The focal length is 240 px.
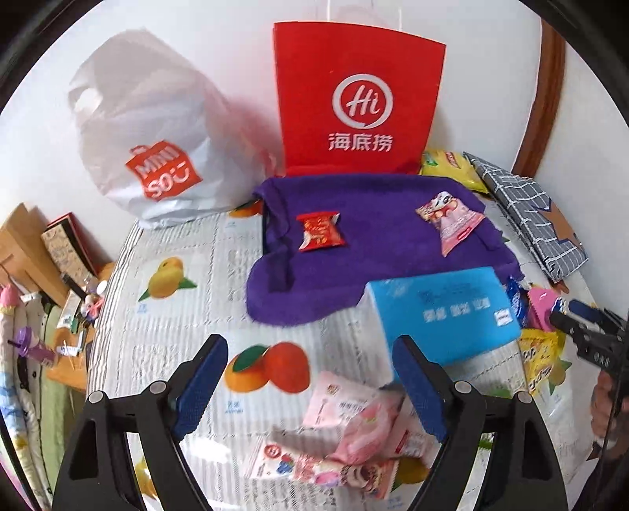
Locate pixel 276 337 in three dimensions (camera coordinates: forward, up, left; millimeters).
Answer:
(236, -64, 34)

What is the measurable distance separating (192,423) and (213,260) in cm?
25.5

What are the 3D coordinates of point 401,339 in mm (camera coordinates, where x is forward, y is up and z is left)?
(101, -30, -41)

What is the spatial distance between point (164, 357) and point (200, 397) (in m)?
0.189

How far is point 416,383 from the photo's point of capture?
0.263ft

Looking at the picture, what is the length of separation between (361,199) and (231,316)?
25.8 centimetres

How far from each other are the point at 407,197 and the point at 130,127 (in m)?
0.413

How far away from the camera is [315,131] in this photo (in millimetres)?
298

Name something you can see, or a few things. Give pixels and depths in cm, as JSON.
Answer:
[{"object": "blue tissue pack", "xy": [444, 315], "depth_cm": 17.9}, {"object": "pink cone-shaped packet", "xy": [452, 222], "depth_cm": 28.1}, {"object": "white plastic bag", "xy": [149, 138], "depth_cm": 20.4}, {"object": "small red packet", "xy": [319, 231], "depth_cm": 29.2}, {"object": "red paper bag", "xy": [354, 106], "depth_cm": 26.8}, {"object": "purple towel", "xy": [354, 271], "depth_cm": 27.8}]

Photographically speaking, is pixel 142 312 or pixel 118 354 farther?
pixel 142 312

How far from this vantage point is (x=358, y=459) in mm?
137

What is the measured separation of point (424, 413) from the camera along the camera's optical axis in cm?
7.0

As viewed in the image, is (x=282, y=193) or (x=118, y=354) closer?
(x=118, y=354)

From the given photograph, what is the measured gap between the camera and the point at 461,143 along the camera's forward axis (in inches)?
17.17

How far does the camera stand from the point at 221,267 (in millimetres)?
289

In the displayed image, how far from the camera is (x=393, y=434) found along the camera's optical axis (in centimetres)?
15.9

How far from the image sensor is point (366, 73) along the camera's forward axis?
8.93 inches

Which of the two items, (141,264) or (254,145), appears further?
(254,145)
